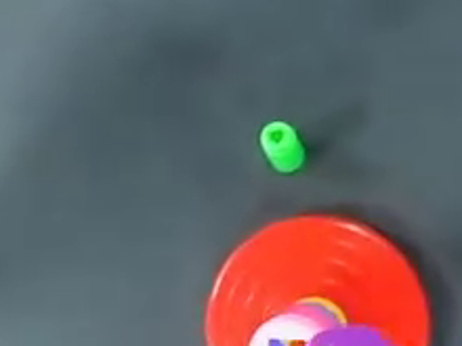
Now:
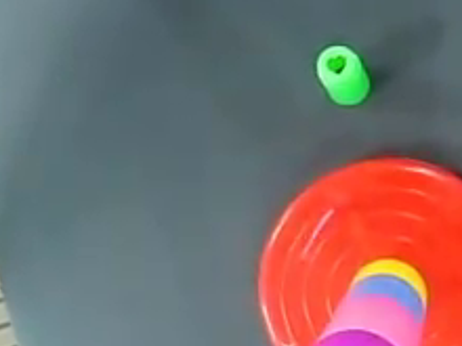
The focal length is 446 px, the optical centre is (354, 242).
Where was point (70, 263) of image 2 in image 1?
[38, 298]
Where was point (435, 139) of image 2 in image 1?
[359, 202]
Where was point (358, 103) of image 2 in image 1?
[294, 170]
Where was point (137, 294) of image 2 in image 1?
[98, 330]
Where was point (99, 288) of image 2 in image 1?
[64, 322]
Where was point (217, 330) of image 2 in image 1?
out of view
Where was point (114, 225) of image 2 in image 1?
[81, 266]
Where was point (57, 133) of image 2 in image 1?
[36, 180]
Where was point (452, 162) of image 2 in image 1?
[373, 222]
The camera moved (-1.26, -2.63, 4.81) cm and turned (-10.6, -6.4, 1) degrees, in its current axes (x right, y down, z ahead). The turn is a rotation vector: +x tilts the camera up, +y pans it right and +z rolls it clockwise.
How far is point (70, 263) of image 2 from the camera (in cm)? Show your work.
Match in image 1: (38, 298)
Lens distortion: too large to triangulate
Depth by eye ≈ 32.3 cm
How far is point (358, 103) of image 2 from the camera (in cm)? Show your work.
Match in image 1: (294, 170)
Lens distortion: too large to triangulate
Depth by eye ≈ 28.2 cm
